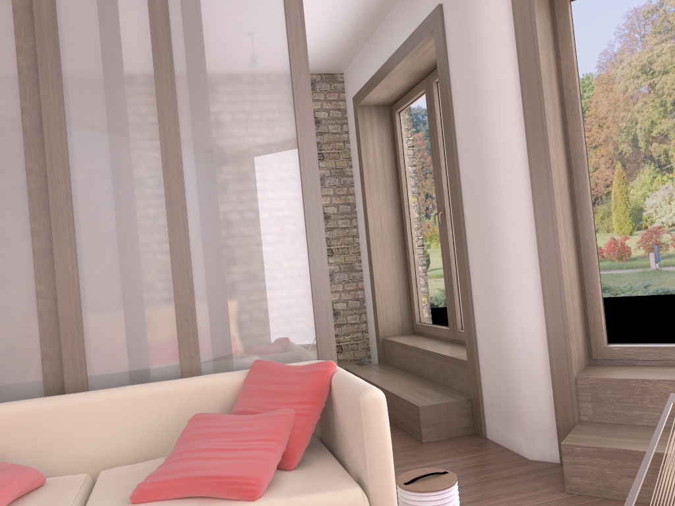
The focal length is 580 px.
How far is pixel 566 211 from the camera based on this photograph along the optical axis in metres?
3.37

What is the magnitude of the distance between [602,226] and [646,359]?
790 millimetres

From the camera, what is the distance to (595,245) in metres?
3.43

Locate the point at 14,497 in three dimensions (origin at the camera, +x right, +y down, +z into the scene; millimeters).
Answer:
(-1187, 899, 2145)

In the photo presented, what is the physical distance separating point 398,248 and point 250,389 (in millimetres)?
3389

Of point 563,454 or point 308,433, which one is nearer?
point 308,433

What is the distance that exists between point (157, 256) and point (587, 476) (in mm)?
2348

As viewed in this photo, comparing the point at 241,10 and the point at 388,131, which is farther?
the point at 388,131

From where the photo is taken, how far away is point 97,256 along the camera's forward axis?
287cm

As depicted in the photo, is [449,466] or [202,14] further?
[449,466]

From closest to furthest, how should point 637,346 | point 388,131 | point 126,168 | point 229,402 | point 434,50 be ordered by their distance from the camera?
1. point 229,402
2. point 126,168
3. point 637,346
4. point 434,50
5. point 388,131

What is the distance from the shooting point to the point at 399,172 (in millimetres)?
5742

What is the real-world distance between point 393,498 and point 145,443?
1.18 m

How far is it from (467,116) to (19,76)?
2.52 m

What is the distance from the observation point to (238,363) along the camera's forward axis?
2.97m

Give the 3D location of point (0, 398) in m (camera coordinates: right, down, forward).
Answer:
(-1.60, 0.69, 2.77)

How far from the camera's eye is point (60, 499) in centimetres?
218

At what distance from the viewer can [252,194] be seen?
3029mm

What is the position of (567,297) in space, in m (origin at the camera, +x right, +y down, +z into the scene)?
(1.26, 0.24, 3.20)

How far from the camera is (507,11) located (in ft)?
10.9

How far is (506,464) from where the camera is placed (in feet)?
10.8

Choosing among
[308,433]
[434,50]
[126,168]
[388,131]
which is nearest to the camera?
[308,433]

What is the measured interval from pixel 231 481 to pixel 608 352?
2.41m
